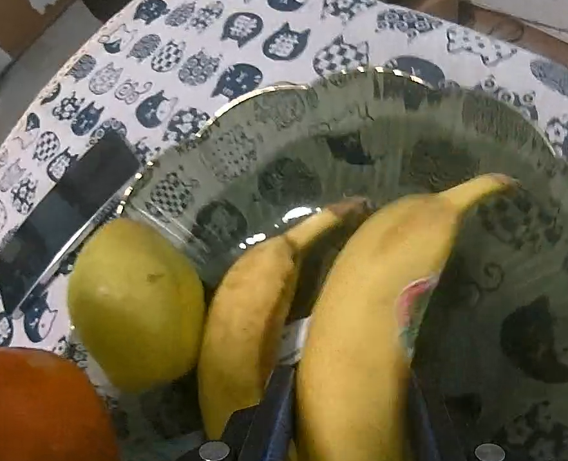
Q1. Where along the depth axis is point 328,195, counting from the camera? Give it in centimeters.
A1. 20.9

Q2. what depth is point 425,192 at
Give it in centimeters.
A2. 18.5

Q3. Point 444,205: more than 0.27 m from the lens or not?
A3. no

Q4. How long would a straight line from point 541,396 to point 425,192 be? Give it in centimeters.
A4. 11.0

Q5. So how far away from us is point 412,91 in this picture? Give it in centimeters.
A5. 16.7

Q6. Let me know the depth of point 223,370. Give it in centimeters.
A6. 15.1

